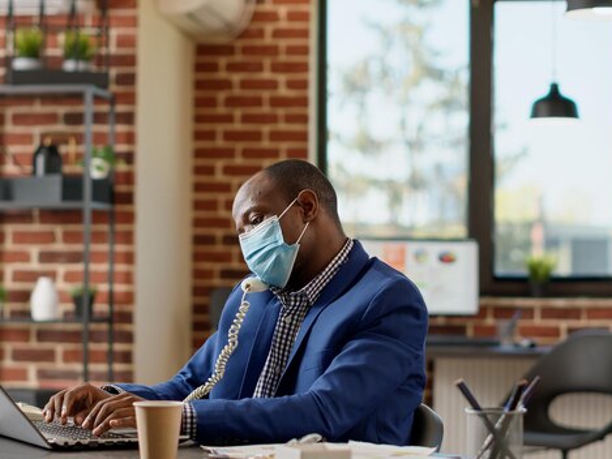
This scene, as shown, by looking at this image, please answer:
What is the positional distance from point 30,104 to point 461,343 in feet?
6.64

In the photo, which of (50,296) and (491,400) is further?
(491,400)

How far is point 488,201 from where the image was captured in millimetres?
6226

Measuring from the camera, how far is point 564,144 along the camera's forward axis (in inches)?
245

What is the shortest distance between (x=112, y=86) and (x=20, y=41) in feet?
1.29

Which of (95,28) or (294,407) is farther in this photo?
(95,28)

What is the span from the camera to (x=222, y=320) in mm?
2896

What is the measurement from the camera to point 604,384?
5302mm

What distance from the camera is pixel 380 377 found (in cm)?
245

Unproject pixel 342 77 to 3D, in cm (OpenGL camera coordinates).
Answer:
(17, 71, -633)

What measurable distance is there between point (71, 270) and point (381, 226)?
1.72m

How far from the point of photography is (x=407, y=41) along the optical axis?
6.28m

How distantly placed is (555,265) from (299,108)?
1.37 meters

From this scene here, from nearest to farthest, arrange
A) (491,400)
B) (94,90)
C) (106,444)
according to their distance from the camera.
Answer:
(106,444)
(94,90)
(491,400)

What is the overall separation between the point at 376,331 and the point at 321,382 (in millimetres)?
190

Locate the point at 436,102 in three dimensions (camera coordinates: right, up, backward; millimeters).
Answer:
(606, 591, -6261)

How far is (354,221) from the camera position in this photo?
6.34 m

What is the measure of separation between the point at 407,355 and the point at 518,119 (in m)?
3.89

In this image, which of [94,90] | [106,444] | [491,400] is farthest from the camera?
[491,400]

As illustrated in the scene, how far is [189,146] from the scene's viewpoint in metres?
6.09

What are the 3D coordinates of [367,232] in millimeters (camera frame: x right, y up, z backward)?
(287, -15, -6314)

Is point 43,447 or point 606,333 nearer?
point 43,447

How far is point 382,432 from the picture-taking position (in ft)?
8.20
